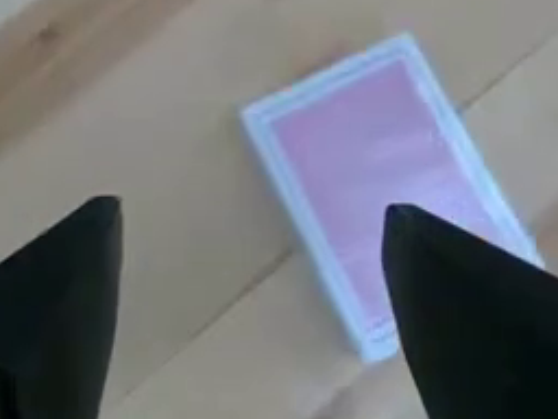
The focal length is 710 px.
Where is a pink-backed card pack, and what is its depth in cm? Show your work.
Location: (358, 136)
Opposite edges: (303, 239), (475, 149)
Size in the image = √((475 − 303)² + (239 − 149)²) = 194 px
True size ≈ 7.1 cm
Distance = focal length × true size / size in the image = 710 × 7.1 / 194 = 26.0 cm
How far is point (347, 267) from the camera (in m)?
0.249
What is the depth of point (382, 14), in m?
0.273
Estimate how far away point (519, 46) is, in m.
0.269
